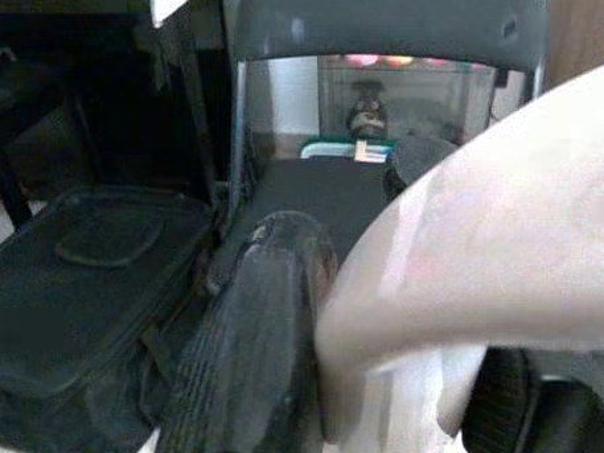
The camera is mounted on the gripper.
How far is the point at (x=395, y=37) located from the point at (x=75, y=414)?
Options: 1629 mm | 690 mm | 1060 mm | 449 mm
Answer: 690 mm
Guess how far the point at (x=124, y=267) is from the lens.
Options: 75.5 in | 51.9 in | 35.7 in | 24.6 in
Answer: 35.7 in
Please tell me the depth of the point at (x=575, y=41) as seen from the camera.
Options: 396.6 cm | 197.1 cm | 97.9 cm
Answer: 97.9 cm
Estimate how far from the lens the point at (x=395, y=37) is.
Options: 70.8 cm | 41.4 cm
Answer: 70.8 cm
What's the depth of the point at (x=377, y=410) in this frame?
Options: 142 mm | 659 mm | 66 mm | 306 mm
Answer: 66 mm
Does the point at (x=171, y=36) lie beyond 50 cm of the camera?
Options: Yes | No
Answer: Yes
